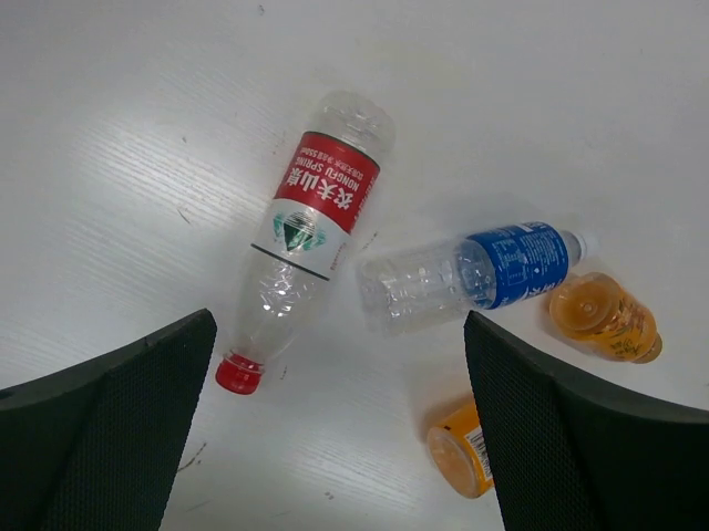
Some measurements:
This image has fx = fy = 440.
To avoid crossing, the arm entering from the image's left edge should take which object, the blue-labelled bottle @ x=419, y=288 or the orange bottle @ x=592, y=310? Answer: The blue-labelled bottle.
When the blue-labelled bottle @ x=419, y=288 is pulled away from the orange bottle @ x=592, y=310, which side of the blue-labelled bottle @ x=419, y=288 goes last, left or right? Answer: Right.
